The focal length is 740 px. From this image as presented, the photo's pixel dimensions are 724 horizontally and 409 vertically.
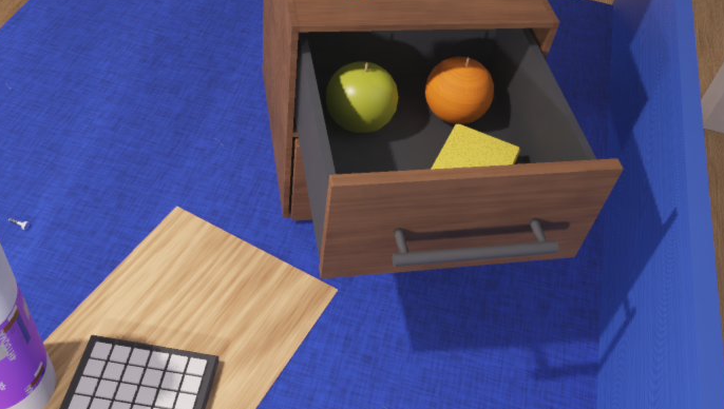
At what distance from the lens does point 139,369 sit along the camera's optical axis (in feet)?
2.361

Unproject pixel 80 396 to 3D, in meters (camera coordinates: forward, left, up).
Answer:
(0.696, 0.264, -0.181)

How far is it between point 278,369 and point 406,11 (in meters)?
0.381

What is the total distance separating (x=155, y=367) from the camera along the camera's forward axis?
72.4 cm

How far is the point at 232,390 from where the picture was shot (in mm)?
734

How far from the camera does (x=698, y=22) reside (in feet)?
7.879

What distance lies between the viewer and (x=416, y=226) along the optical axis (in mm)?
624

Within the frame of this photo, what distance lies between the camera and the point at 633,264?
30.31 inches

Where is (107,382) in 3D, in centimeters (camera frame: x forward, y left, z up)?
(70.8, 24.4, -17.0)

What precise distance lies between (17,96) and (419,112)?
539 millimetres

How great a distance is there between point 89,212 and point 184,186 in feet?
0.370

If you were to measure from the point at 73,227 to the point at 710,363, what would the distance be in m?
0.665

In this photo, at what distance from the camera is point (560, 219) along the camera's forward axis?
655 mm

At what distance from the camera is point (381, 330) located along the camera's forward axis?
2.621ft

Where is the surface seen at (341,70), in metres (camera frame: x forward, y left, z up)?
(0.753, 0.021, 0.138)

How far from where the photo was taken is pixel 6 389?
63.8 cm
